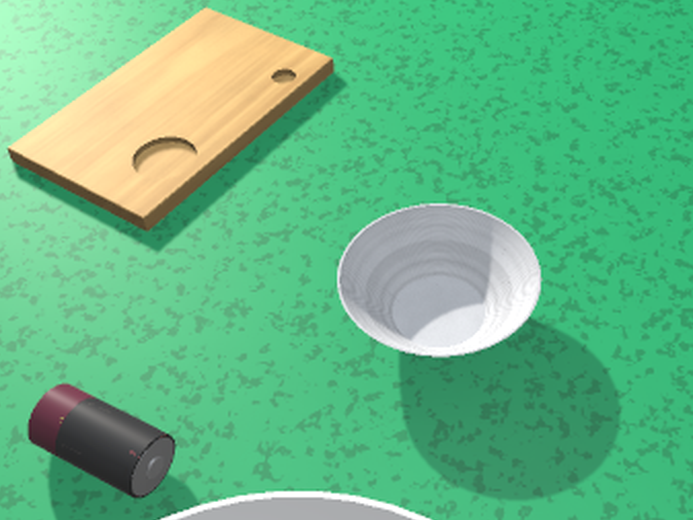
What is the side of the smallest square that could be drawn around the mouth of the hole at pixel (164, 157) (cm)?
3.2

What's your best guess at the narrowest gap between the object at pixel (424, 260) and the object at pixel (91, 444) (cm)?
8.2

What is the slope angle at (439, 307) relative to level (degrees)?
0

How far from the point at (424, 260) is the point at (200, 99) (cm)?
16.7

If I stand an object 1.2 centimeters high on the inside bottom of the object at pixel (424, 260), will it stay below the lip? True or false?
true

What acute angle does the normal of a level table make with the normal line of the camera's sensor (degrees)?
43

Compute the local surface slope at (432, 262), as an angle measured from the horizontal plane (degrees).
45

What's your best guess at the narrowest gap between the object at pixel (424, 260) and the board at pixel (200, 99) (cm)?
10.4

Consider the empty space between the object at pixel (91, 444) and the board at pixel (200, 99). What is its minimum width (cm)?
10.1

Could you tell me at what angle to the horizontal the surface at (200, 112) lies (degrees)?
0

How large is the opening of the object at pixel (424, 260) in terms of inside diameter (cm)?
8.4

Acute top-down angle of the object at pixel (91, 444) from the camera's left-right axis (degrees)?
32

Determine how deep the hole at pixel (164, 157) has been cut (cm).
0.4

